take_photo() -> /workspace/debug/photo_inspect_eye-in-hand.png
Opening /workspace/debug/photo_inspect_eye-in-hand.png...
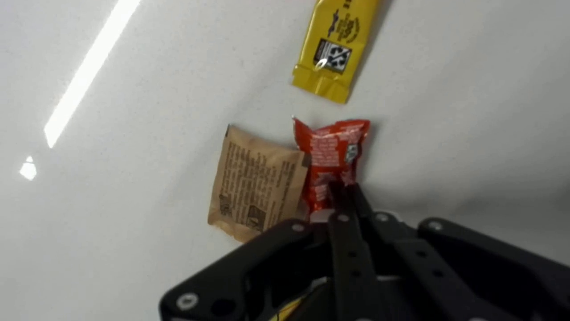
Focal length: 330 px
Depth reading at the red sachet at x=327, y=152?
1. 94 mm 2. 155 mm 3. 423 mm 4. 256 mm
2
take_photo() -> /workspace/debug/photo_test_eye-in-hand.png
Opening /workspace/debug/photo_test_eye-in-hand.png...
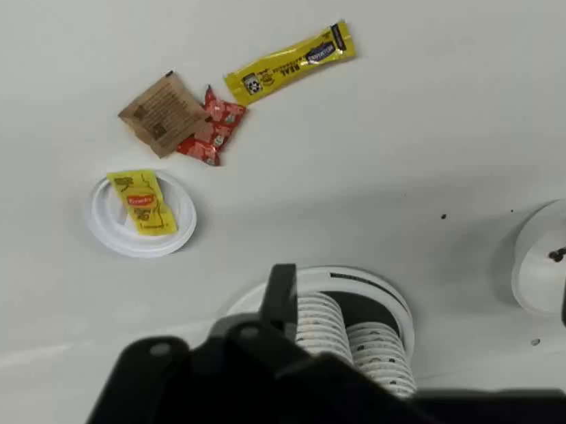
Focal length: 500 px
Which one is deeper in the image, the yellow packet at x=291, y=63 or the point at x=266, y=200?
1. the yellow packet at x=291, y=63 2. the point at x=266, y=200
2
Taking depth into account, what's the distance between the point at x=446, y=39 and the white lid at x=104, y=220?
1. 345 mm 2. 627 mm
1
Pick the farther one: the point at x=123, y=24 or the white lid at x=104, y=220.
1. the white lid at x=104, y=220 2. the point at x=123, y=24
1
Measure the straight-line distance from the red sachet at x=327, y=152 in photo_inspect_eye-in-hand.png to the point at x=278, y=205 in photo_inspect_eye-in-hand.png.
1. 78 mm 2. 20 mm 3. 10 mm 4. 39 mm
4
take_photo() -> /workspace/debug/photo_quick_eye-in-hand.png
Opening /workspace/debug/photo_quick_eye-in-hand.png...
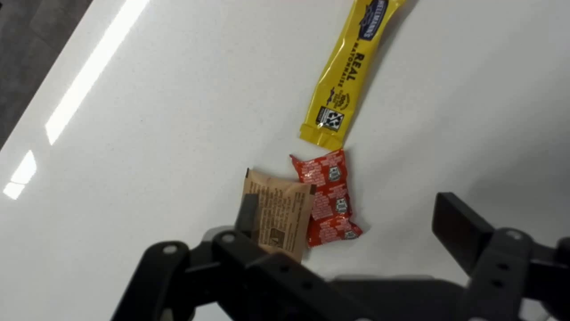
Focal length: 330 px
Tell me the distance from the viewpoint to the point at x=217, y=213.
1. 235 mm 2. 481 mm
1
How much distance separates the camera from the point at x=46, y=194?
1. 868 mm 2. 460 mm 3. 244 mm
3
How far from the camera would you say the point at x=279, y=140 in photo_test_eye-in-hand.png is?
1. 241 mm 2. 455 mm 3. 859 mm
2
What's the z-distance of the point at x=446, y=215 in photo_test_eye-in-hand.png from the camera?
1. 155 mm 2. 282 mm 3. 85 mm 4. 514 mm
4
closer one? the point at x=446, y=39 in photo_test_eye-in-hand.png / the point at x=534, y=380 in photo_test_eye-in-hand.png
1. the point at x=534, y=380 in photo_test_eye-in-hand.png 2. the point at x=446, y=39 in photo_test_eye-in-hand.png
2
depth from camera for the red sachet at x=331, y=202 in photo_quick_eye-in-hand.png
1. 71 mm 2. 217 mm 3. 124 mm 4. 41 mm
2
